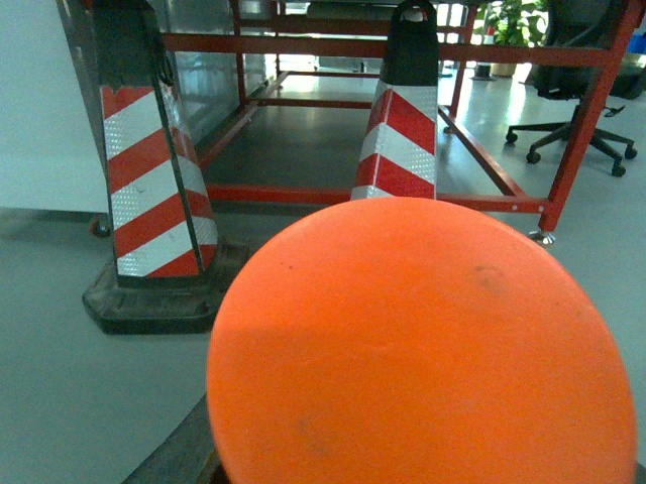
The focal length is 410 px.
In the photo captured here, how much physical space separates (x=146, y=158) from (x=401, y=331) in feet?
2.791

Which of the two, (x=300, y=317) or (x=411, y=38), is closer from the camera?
(x=300, y=317)

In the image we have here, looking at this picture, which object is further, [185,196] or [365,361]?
[185,196]

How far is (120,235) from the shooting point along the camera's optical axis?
0.873 m

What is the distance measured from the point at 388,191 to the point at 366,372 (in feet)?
2.743

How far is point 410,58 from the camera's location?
2.585 ft

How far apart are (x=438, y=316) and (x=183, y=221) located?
0.877 m

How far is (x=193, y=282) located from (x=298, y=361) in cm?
92.4

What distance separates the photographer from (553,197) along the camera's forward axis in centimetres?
124.4

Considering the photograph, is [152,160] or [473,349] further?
[152,160]

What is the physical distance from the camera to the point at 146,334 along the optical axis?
909 millimetres

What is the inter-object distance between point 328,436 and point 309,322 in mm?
20

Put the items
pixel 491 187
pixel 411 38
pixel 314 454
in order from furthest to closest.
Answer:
pixel 491 187 → pixel 411 38 → pixel 314 454

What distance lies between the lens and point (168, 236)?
886mm

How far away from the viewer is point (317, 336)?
7.3cm

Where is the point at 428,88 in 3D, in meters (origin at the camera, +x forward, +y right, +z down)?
(0.814, 0.197, -0.327)

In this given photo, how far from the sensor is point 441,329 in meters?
0.071

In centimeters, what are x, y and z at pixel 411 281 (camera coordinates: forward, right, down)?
(7.6, 1.5, 0.6)

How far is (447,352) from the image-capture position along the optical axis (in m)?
0.069

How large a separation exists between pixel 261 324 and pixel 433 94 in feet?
2.769

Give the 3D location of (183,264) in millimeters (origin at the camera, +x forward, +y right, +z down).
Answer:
(918, -331, 31)

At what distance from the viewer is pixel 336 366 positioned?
6.9cm

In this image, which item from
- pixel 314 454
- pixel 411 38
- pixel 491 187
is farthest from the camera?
pixel 491 187
